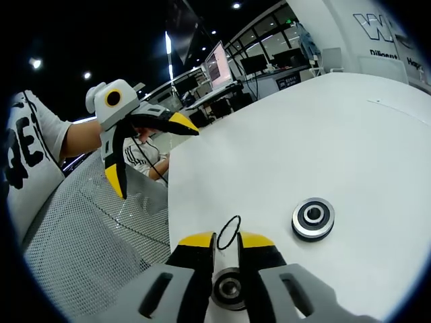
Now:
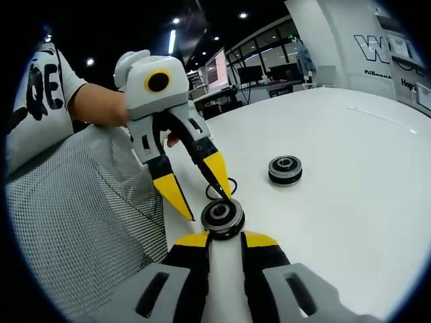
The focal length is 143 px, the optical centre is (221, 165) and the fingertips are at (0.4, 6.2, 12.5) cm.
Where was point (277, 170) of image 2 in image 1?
[304, 226]
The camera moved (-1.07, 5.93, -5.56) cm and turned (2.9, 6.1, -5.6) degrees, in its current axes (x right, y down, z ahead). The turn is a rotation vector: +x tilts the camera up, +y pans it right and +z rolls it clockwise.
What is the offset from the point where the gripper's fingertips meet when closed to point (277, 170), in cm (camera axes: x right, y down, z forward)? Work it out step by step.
Match in image 1: (304, 226)
Lens distortion: too large to triangulate
Depth by eye ≈ 16.2 cm
Right of the camera ≈ 6.6 cm
Down from the camera ≈ 0.6 cm
Offset = (right, down, depth) - fingertips = (6.6, 0.6, 16.2) - (0.4, 6.2, 12.5) = (6.2, -5.6, 3.7) cm
Between the fingers? no
